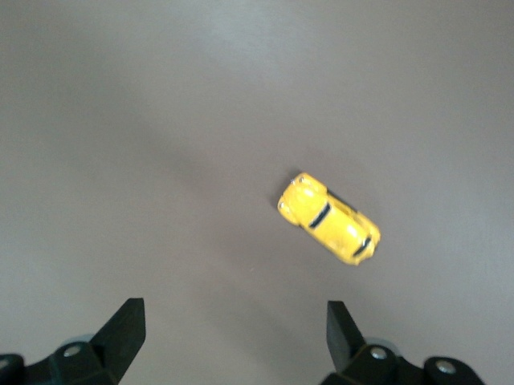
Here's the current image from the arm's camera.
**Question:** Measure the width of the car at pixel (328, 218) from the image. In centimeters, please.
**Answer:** Approximately 4cm.

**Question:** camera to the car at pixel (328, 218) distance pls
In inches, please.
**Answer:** That's 11in.

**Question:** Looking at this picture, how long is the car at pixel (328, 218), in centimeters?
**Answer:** About 10cm, I think.

